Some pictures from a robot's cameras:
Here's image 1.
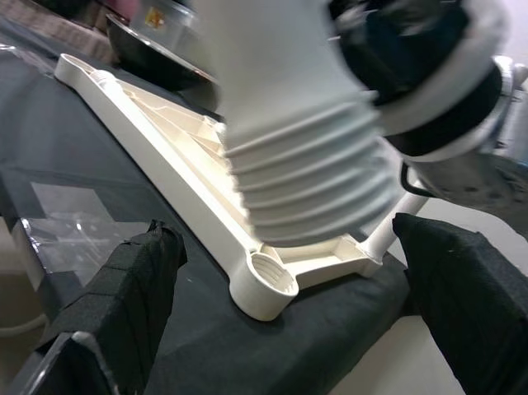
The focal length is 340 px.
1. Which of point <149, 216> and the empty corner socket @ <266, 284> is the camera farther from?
Point <149, 216>.
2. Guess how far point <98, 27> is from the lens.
Approx. 1.196 meters.
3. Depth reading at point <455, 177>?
Approx. 0.168 meters.
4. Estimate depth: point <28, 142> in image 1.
Approx. 0.331 meters.
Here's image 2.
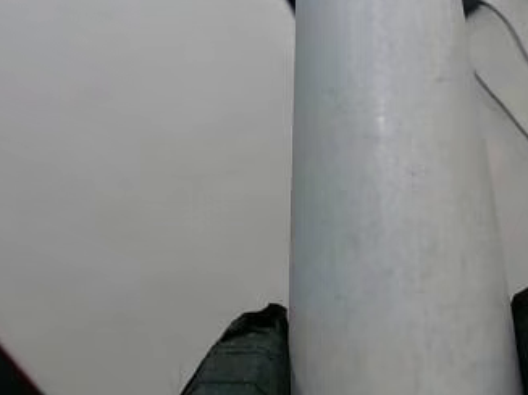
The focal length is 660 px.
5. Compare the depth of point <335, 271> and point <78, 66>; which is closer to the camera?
Point <335, 271>.
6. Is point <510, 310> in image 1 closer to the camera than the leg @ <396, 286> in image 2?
Yes.
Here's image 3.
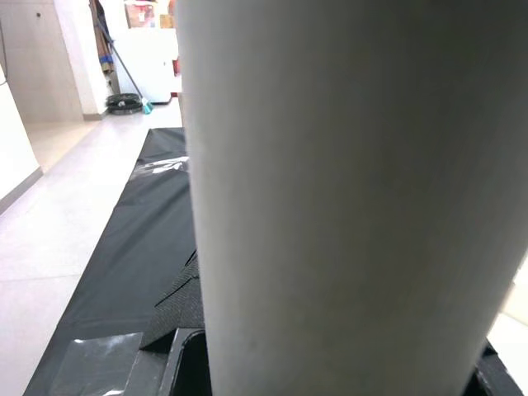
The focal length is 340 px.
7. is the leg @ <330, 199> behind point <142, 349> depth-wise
No.
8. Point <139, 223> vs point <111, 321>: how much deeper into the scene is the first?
Approx. 0.136 meters.
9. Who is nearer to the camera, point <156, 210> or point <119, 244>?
Point <119, 244>.
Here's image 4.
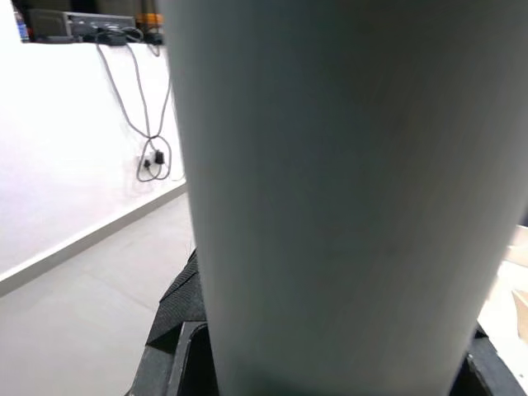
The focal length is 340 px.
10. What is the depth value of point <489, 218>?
Approx. 0.046 meters.
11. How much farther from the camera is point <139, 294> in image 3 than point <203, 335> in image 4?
0.262 meters.
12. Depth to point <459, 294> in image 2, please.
Approx. 0.085 meters.
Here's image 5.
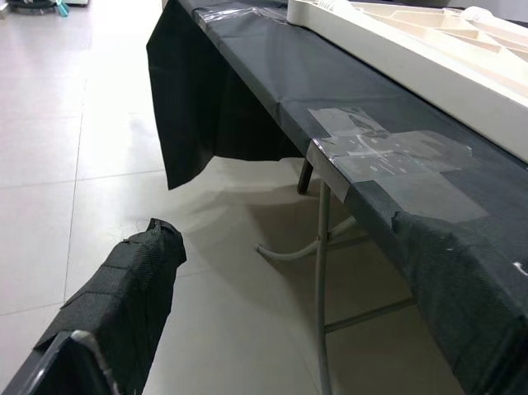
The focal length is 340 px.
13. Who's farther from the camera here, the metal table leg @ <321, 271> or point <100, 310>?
The metal table leg @ <321, 271>.
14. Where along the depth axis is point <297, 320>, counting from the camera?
Approx. 0.879 meters.
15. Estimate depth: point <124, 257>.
Approx. 0.079 meters.
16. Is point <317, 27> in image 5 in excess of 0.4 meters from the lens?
Yes.
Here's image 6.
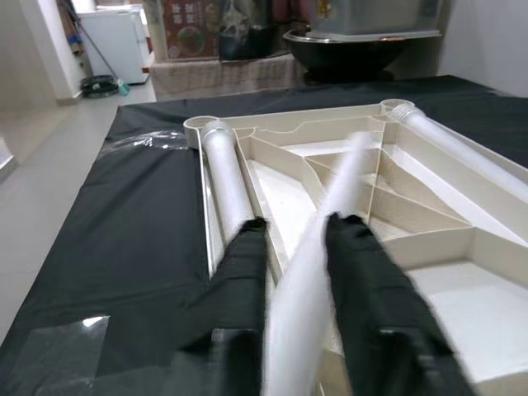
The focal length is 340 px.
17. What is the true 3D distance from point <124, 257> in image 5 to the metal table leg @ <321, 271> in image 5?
Approx. 0.669 meters.
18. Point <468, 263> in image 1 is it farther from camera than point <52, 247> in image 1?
No.
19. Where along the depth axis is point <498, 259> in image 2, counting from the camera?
Approx. 0.091 meters.
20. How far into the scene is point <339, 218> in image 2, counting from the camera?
Approx. 0.092 meters.
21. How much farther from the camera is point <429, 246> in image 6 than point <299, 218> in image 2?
0.173 meters.
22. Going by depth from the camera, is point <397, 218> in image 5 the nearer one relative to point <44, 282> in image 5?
Yes.
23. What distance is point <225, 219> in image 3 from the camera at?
Approx. 0.051 meters.
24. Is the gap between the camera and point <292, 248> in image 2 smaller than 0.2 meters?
Yes.
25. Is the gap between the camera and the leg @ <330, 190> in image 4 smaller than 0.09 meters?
Yes.
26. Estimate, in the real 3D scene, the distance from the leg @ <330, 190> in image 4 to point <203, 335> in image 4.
Approx. 0.041 meters.
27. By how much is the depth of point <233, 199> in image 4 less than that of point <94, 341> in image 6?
0.194 meters.
